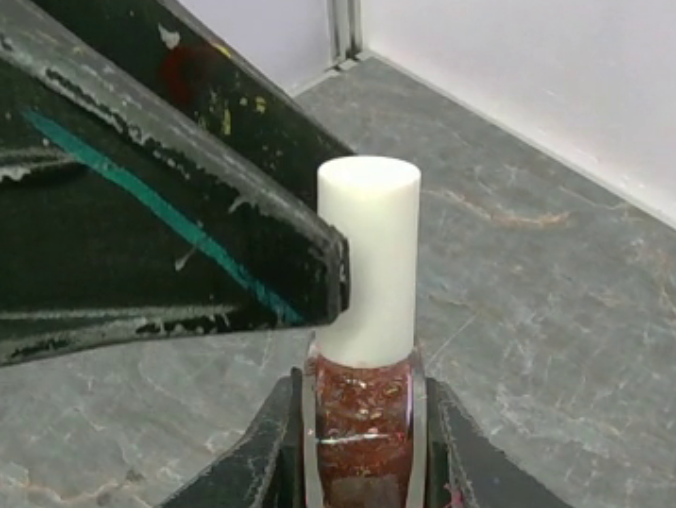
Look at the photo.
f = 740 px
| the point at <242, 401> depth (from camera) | 24 inches. |
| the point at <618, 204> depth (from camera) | 28 inches. |
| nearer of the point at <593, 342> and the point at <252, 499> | The point at <252, 499>. |
